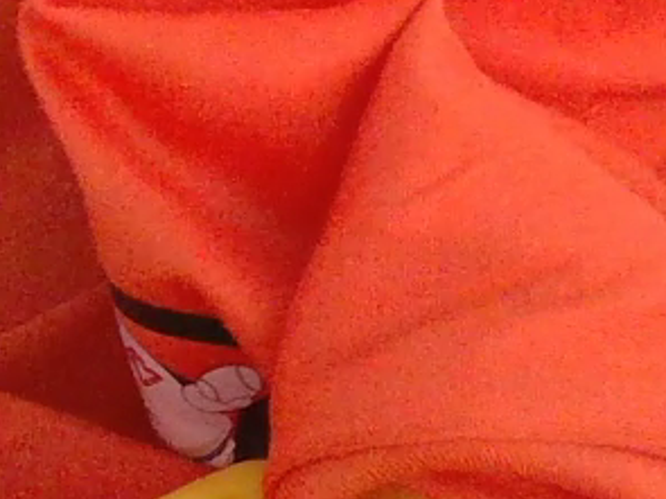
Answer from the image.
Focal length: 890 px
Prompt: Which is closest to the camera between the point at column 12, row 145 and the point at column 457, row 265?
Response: It looks like the point at column 457, row 265 is nearer.

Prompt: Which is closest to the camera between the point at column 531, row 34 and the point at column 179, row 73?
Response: It looks like the point at column 179, row 73 is nearer.

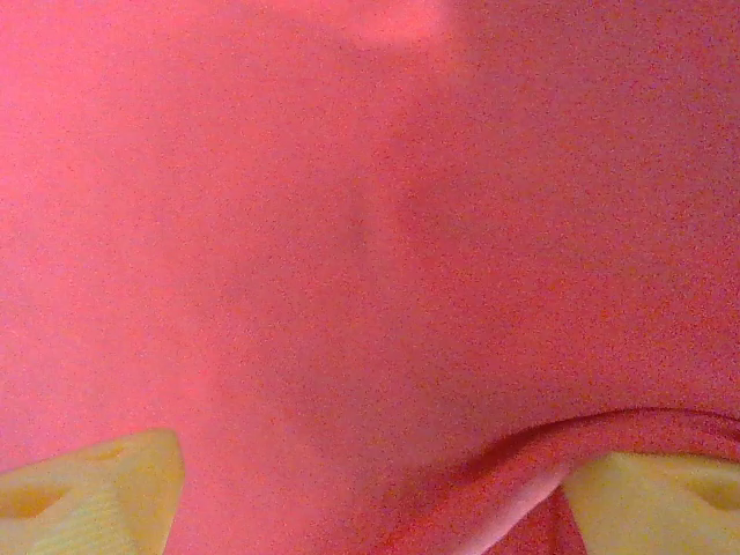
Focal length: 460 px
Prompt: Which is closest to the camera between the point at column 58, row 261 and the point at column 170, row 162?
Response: It looks like the point at column 170, row 162 is nearer.

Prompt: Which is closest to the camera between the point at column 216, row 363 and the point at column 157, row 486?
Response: It looks like the point at column 157, row 486 is nearer.

